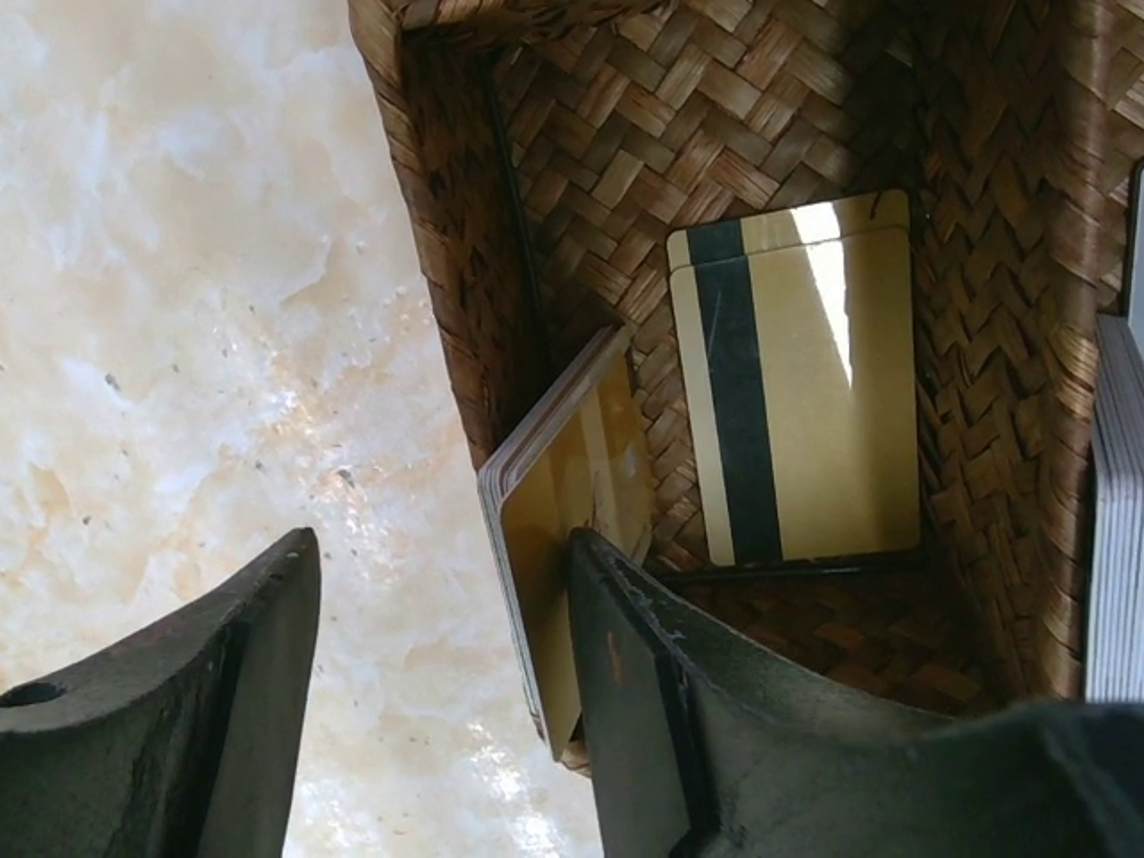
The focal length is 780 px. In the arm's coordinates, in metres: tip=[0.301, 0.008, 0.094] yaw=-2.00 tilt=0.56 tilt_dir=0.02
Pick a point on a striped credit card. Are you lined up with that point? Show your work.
Striped credit card: pixel (792, 277)
Going straight down, the gripper lands at: (522, 409)
Offset right in the picture ≈ 0.067 m
Offset up in the picture ≈ 0.042 m
Picture right, in the arm's axes = (cos(yaw), sin(yaw)) = (cos(-2.00), sin(-2.00)) = (-0.416, -0.909)
Picture up, in the arm's axes = (-sin(yaw), cos(yaw)) = (0.909, -0.416)
Move = offset right · picture right + offset up · picture up = 0.067 · (-0.416, -0.909) + 0.042 · (0.909, -0.416) = (0.010, -0.078) m
Goal = tip + move = (0.301, 0.008) + (0.010, -0.078) = (0.311, -0.070) m
Length of the move = √(0.010² + (-0.078)²) = 0.079 m
Lined up (within 0.02 m)? 0.079 ≥ 0.02, so no
